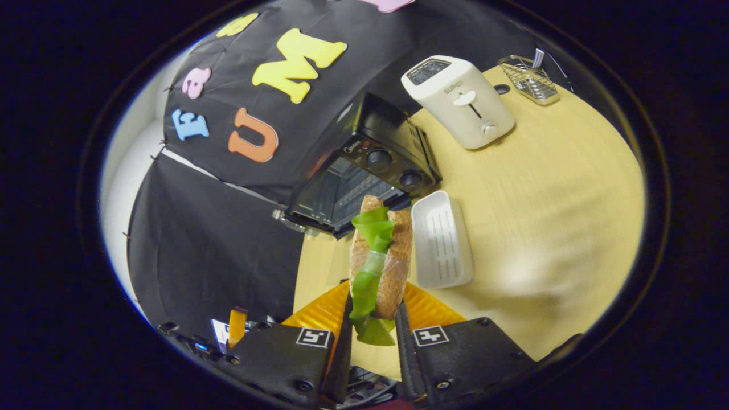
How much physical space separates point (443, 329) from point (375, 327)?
4.8cm

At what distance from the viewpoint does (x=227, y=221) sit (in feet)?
3.022

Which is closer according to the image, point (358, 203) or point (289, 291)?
point (358, 203)

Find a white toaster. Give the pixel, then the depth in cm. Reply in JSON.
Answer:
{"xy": [459, 103], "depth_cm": 19.6}

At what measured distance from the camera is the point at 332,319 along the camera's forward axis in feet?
0.271

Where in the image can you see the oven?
(359, 170)

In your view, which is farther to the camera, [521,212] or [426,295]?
[521,212]

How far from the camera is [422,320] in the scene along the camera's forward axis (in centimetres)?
7.8

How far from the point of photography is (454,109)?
20.9 centimetres

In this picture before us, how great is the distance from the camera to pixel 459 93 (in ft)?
0.606

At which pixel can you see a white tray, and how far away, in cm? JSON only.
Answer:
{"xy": [441, 239], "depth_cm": 25.3}

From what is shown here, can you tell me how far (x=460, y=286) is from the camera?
0.207 metres

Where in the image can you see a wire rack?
(527,80)

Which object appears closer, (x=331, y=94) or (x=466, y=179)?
(x=466, y=179)

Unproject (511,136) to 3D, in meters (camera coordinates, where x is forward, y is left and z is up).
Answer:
(0.218, -0.255, 0.143)

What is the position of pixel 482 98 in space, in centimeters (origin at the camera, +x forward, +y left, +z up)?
(17.9, -17.2, 18.5)

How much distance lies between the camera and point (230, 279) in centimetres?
93.1

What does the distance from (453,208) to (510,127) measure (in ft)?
0.661

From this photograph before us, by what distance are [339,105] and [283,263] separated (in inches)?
49.63

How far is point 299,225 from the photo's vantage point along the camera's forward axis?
0.495 metres

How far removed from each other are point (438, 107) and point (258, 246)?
1343 mm
